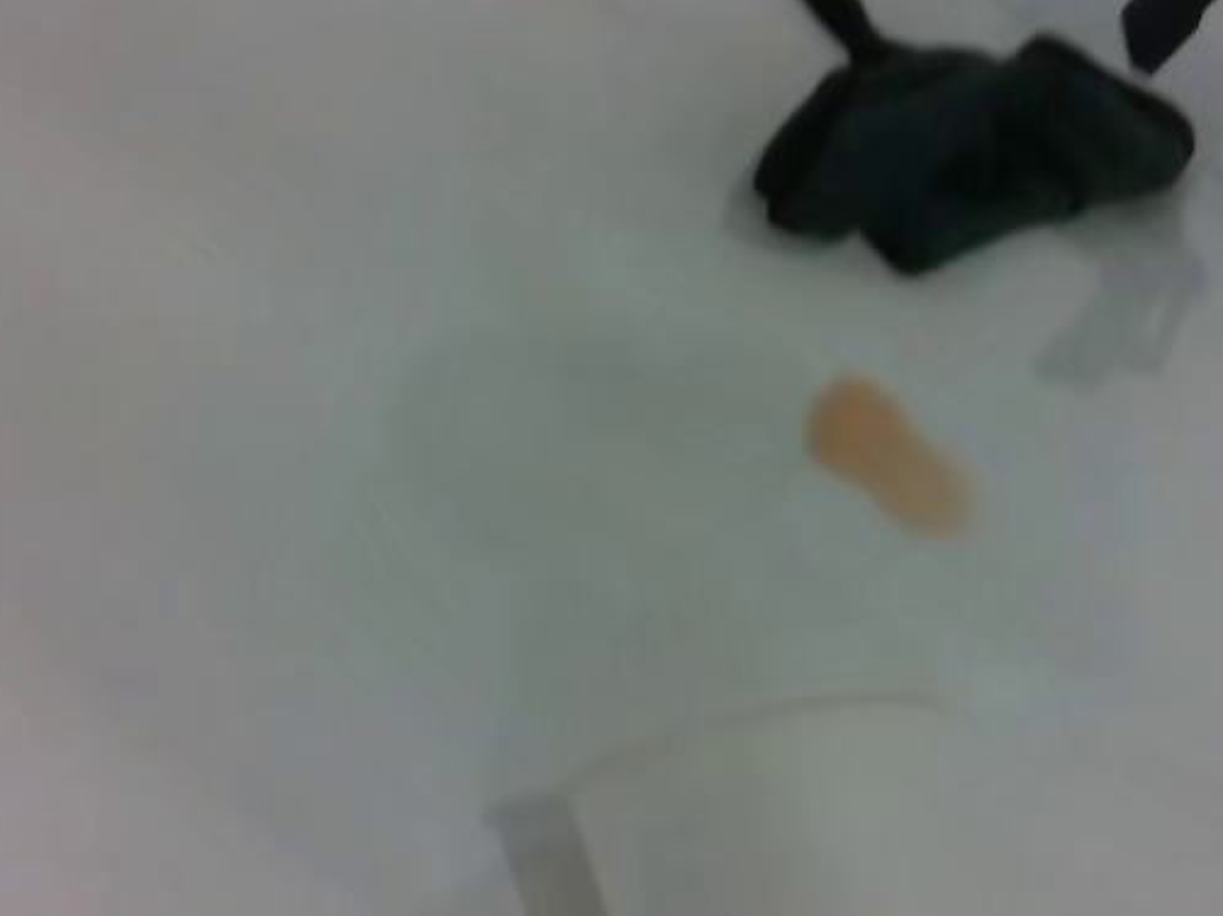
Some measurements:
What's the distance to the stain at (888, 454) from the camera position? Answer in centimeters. about 37.1 cm
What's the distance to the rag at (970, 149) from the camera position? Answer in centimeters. about 40.3 cm
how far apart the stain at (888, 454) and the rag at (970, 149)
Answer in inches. about 3.7 in
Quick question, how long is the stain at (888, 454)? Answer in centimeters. about 4.8 cm
